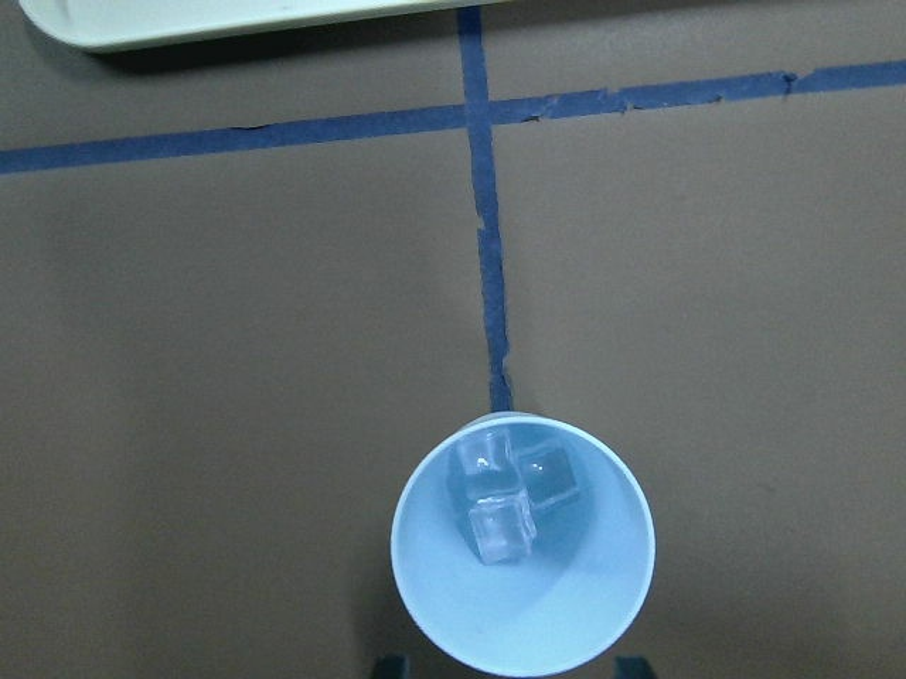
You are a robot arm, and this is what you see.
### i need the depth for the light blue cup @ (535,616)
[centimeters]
22.0 centimeters

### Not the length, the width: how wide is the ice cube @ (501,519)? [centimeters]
2.4 centimeters

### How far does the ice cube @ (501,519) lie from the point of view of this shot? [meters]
0.262 meters

